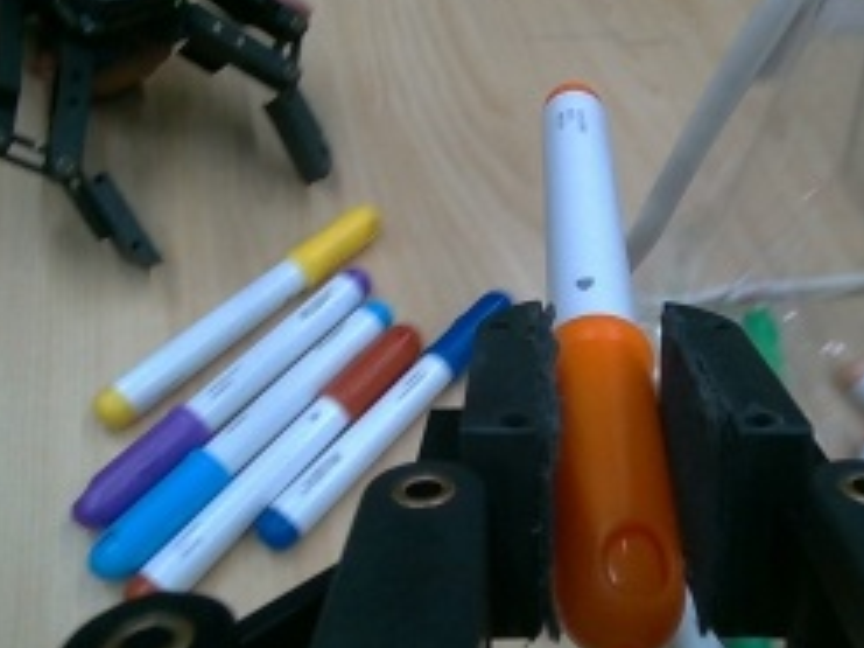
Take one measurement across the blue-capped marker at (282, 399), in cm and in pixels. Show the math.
True span ≈ 13.2 cm
Opposite edges: (96, 573), (383, 305)
Apparent span = √((383 - 96)² + (573 - 305)²) = 393 px
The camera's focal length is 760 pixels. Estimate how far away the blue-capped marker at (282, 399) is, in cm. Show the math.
Distance from the camera = focal length · true span / apparent span = 760 · 13.2 / 393 = 25.5 cm
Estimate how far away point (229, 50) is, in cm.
31.6
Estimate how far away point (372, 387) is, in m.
0.284
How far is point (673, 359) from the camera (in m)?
0.098
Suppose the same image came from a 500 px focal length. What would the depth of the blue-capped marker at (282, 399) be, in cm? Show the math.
Distance from the camera = focal length · true span / apparent span = 500 · 13.2 / 393 = 16.8 cm
